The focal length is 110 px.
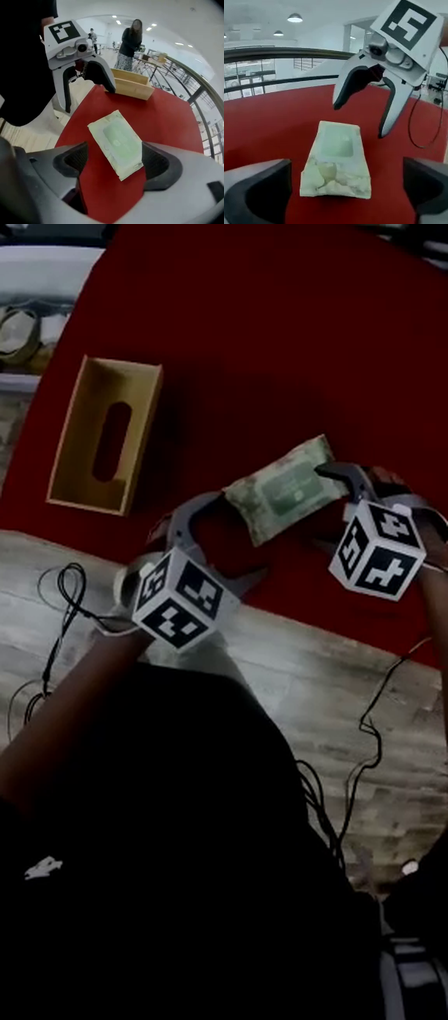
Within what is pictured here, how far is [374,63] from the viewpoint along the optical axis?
159 mm

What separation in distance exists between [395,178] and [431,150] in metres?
0.175

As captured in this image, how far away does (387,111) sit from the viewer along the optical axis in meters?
0.152

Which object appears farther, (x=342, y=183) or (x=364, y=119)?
(x=364, y=119)

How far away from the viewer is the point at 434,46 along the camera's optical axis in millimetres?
91

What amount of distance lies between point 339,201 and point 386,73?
0.225 meters

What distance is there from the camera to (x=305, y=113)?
468 mm

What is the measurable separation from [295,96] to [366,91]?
0.495 metres

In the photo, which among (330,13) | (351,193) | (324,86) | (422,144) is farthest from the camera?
(330,13)

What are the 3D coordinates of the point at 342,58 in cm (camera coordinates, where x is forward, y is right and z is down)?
(101.7, 5.8, -52.1)

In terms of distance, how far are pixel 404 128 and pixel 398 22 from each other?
0.370 m

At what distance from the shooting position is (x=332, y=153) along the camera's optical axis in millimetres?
194

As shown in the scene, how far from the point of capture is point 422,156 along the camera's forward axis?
0.817ft

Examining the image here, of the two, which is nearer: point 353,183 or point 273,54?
point 353,183

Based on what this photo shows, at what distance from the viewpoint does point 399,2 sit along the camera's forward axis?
0.093 metres

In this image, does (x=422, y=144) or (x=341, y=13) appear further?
(x=341, y=13)

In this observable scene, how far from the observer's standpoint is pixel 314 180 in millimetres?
159

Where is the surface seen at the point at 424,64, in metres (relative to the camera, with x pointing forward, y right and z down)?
(0.106, 0.106, -0.056)

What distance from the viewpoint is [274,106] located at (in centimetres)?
50.9

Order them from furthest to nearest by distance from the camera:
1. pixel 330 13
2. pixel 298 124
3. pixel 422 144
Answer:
pixel 330 13, pixel 298 124, pixel 422 144

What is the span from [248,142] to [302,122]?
0.606 ft

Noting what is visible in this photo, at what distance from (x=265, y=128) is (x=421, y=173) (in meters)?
0.417

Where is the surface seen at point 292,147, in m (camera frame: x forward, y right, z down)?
(0.289, -0.115, 0.095)
